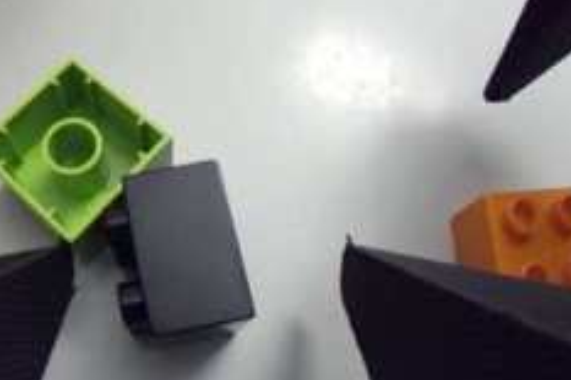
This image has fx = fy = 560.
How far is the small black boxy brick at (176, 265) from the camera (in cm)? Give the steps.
Actual size ≈ 3.1 cm
Opposite edges: (154, 168), (193, 333)
Size in pixels = √((193 - 154)² + (333 - 168)²) = 170 px
Distance from the camera = focal length · actual size / size in pixels = 560 · 3.1 / 170 = 10.2 cm
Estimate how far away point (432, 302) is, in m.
0.07
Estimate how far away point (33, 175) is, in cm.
12.7
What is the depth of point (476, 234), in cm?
12.2
